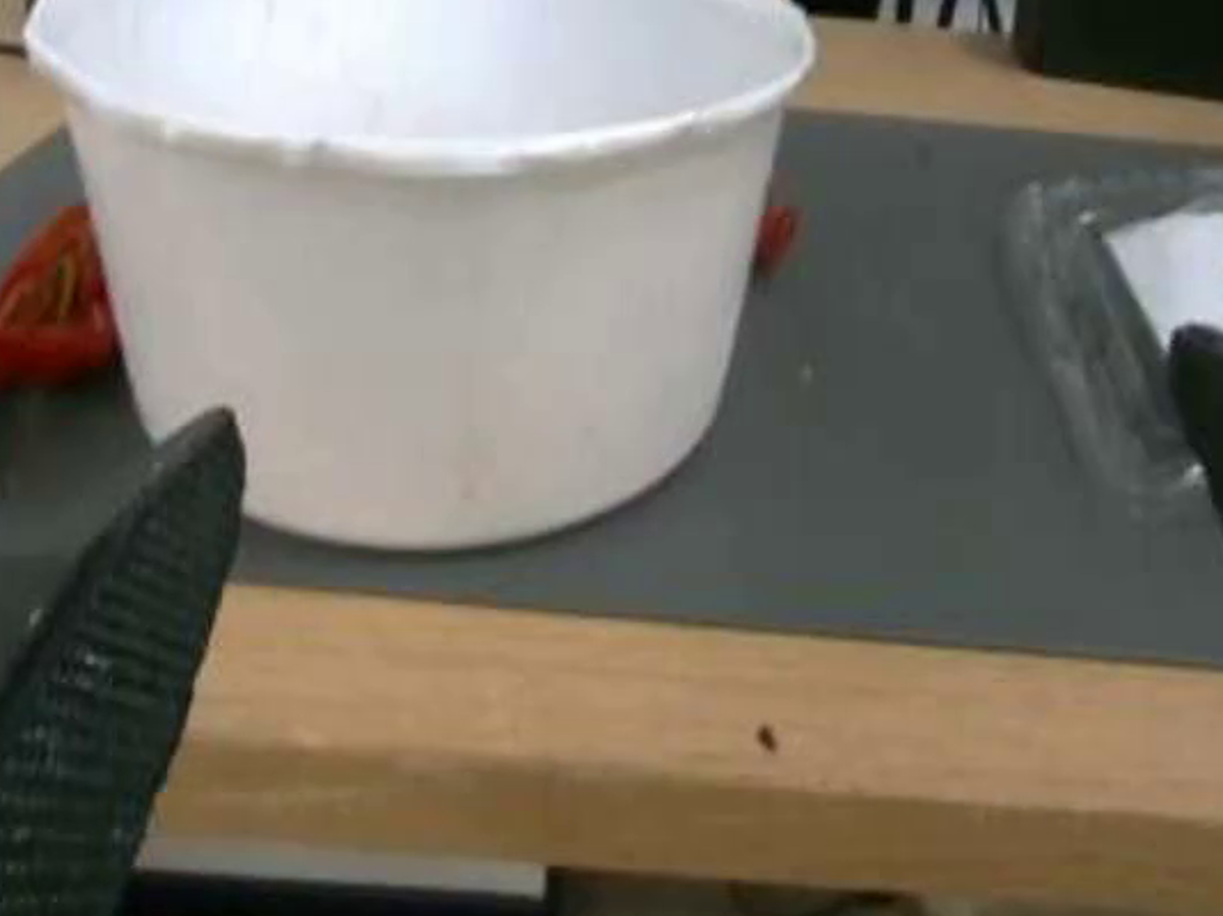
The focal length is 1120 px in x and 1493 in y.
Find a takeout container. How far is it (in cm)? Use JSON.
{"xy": [427, 186], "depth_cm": 23.8}
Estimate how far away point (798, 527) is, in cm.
31.0
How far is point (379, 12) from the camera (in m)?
0.43
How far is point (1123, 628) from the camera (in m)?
0.28
